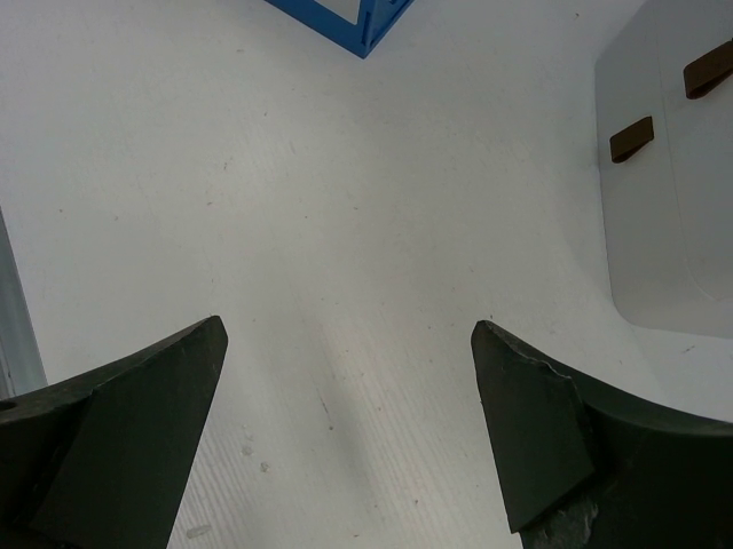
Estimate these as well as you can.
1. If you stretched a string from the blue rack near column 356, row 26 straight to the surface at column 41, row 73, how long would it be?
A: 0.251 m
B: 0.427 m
A: 0.251 m
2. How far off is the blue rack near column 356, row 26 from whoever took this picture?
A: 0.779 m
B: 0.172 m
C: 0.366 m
C: 0.366 m
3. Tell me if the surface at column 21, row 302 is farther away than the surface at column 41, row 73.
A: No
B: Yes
A: No
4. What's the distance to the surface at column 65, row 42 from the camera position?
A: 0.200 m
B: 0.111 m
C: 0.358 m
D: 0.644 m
C: 0.358 m
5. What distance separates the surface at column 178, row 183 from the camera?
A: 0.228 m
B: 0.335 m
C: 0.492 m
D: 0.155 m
B: 0.335 m
